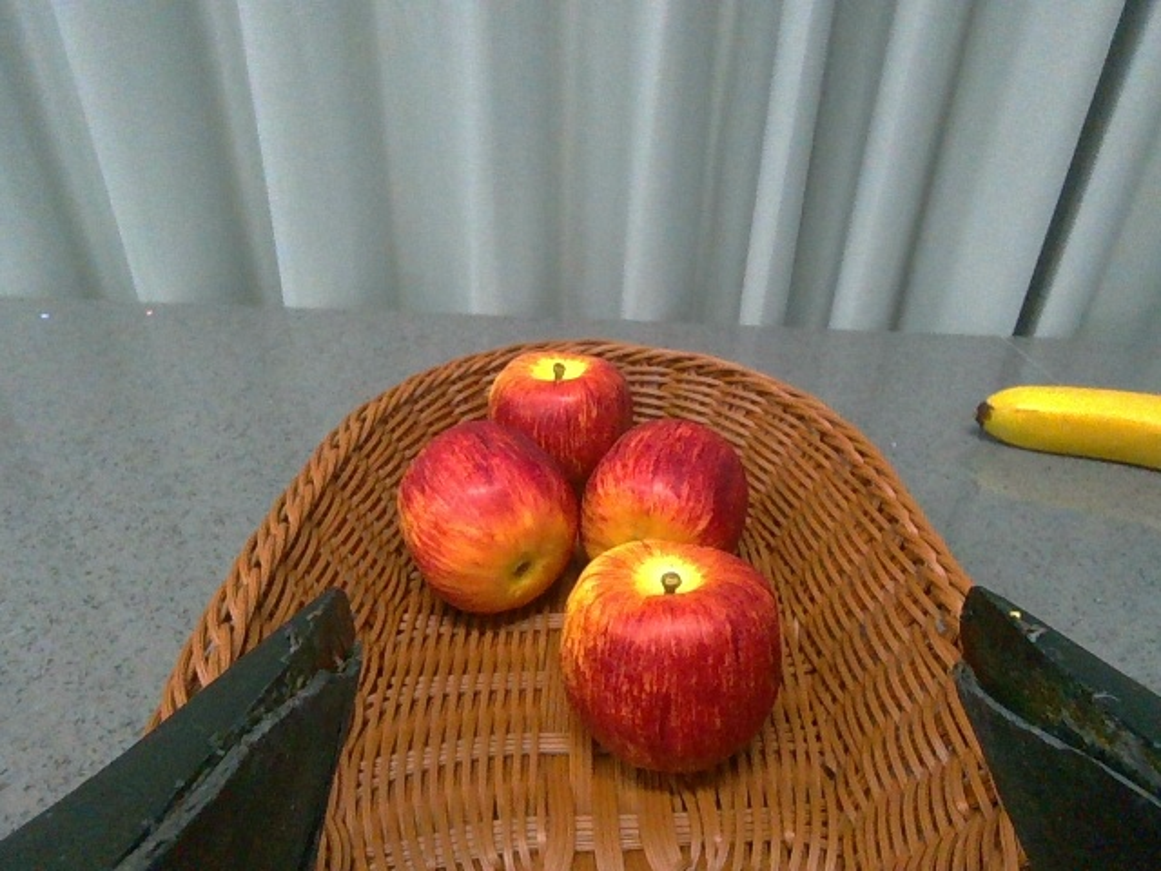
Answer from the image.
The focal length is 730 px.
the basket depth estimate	23cm
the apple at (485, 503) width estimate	6cm
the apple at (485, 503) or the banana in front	The apple
